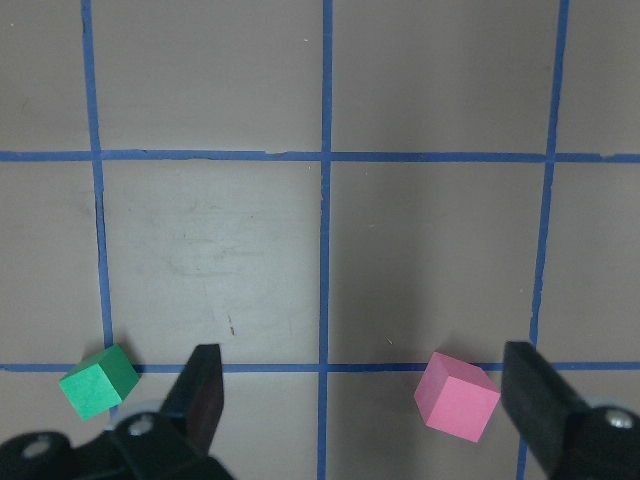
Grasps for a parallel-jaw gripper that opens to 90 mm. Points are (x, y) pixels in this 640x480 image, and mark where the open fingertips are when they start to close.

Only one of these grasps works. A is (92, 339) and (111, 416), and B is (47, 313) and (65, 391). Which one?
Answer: A

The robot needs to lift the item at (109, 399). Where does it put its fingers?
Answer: [[69, 357], [139, 397]]

